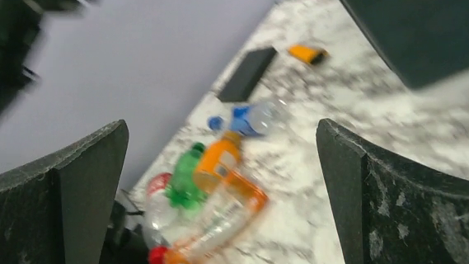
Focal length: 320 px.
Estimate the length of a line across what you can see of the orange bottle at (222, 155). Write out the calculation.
True size ≈ 12.8 cm
Endpoints: (195, 184), (241, 136)
Apparent size = √((241 - 195)² + (184 - 136)²) = 66 px
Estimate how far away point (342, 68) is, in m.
0.597
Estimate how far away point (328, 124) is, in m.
0.134
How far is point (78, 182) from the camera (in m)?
0.103
